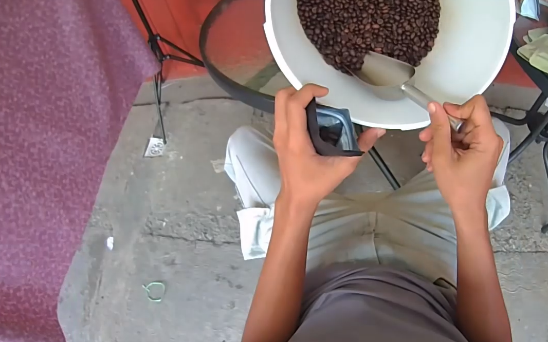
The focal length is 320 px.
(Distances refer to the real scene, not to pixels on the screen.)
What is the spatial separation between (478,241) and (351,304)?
162 mm

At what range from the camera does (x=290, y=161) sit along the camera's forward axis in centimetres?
31.5

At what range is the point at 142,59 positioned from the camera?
112.6 centimetres

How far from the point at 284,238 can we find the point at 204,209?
89.6 centimetres

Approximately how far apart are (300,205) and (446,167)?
15.5 centimetres

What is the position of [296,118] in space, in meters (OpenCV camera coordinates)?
(0.020, -0.048, 0.288)

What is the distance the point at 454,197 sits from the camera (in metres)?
0.26

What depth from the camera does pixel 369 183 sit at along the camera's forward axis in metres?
1.11

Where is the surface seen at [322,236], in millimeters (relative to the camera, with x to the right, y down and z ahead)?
(73, 99, 470)

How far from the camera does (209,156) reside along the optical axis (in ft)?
4.25

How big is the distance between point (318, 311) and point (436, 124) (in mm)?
249

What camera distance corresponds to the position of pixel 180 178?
1.26 m

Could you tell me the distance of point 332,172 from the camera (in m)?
0.32

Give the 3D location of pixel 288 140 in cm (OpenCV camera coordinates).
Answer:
(1.4, -2.9, 30.3)

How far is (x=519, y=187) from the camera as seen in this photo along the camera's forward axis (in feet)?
3.11

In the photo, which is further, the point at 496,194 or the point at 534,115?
the point at 534,115

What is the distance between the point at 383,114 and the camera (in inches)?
12.78

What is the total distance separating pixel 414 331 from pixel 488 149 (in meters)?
0.21

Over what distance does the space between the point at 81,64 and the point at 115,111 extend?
23.6cm
